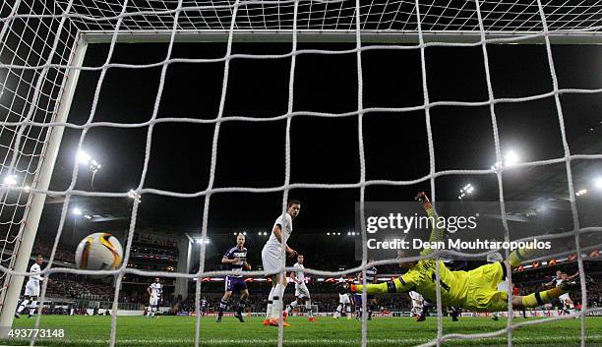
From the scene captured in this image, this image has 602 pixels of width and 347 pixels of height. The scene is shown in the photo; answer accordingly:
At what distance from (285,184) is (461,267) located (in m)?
8.01

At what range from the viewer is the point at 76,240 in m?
31.4

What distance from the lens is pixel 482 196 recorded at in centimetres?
2603

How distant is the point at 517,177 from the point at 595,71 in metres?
10.5

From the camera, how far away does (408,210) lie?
24094 millimetres

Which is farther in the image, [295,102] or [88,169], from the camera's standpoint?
[88,169]

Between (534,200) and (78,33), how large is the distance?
84.3 ft

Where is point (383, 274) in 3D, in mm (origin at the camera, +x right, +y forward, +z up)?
(4988, 26031, -6153)

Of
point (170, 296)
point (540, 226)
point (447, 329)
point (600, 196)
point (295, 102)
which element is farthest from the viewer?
point (170, 296)

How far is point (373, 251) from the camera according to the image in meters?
23.8

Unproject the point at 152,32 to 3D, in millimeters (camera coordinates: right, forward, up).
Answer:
(-1371, 3971, 1303)

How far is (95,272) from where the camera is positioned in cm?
204

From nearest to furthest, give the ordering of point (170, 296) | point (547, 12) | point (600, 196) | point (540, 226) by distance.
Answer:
point (547, 12) → point (600, 196) → point (540, 226) → point (170, 296)

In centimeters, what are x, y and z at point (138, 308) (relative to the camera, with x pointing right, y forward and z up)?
(-1001, 2636, -829)

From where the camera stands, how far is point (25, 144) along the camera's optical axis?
4.46 meters

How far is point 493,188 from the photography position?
2477 cm

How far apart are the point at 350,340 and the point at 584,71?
35.2ft

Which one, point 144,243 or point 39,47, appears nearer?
point 39,47

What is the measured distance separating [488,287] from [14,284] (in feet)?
15.8

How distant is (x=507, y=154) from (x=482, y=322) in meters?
14.5

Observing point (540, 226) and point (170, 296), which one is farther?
point (170, 296)

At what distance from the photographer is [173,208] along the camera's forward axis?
28.3 meters

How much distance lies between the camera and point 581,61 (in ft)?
35.3
